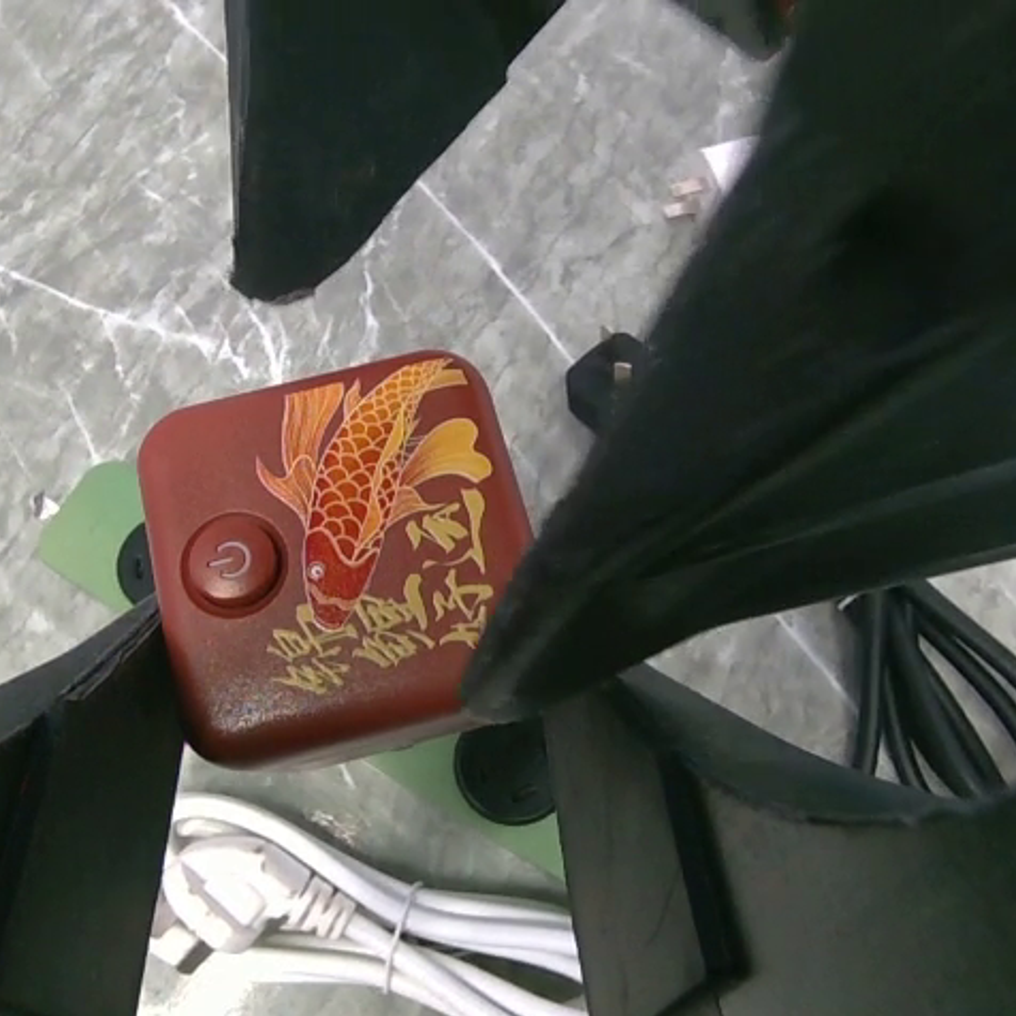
Relative to the green power strip, the dark red socket block at [336, 517] in camera depth is closer.
Moving the green power strip over to the dark red socket block at [336, 517] requires a horizontal shift in the frame to the right.
